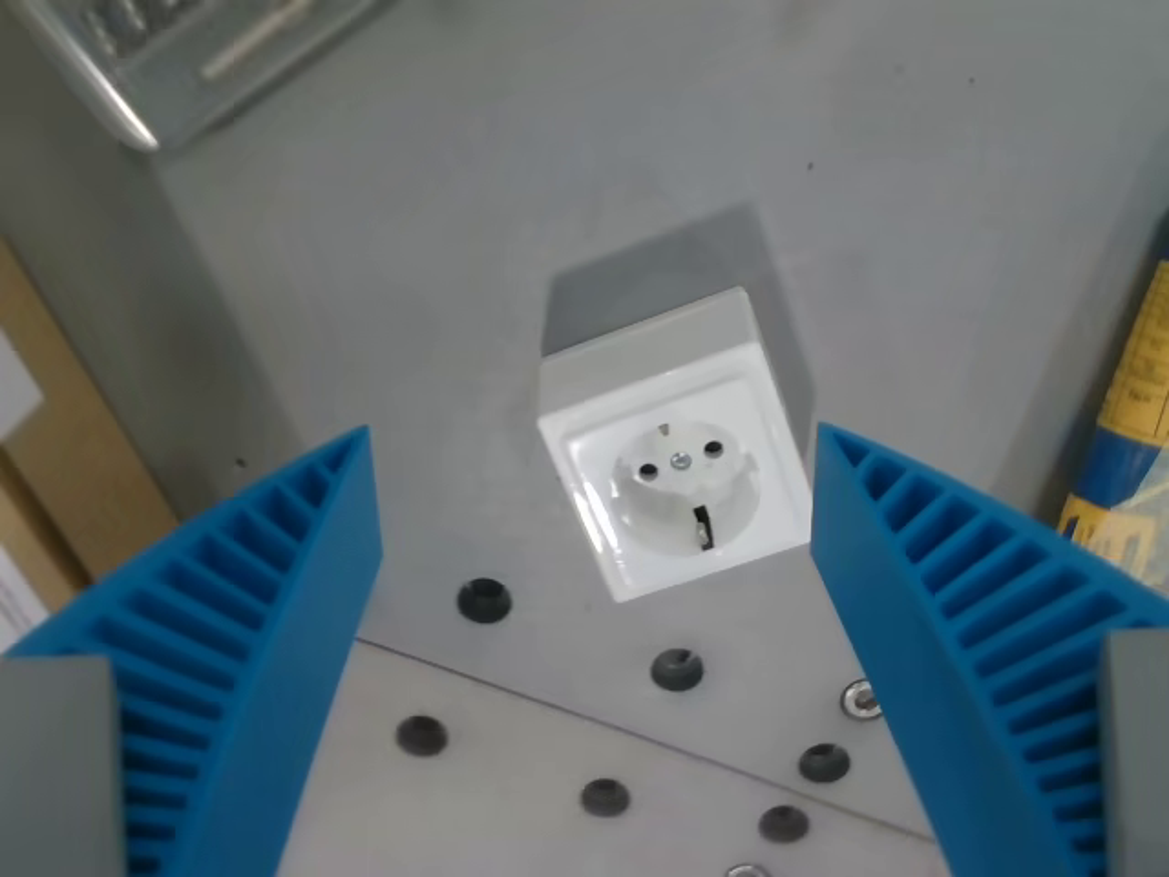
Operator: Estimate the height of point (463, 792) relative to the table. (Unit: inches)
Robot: 0.0
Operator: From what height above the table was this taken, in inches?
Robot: 12.1
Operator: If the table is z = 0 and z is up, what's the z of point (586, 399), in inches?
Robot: 1.7
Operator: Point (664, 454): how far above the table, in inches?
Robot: 1.5
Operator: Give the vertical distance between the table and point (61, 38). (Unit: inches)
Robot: 0.6
